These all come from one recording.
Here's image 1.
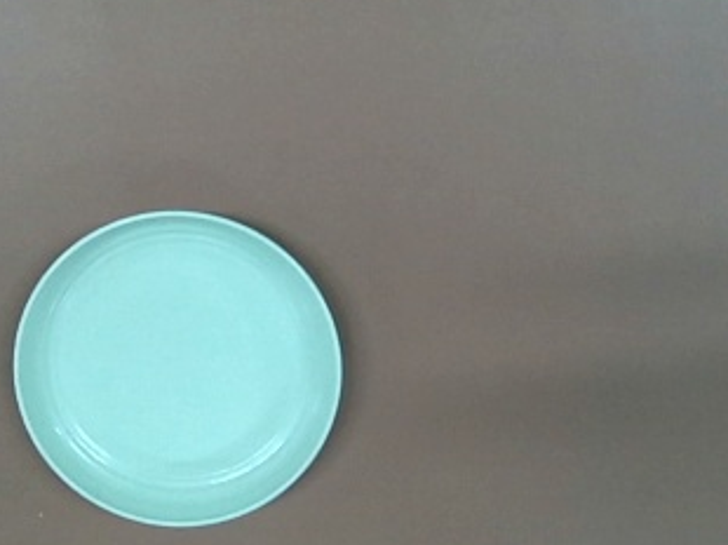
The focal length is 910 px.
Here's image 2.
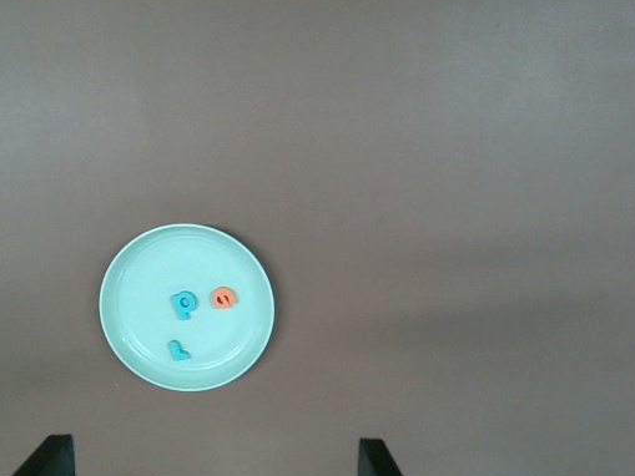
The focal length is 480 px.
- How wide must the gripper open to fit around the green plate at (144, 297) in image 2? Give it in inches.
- 7.9 in
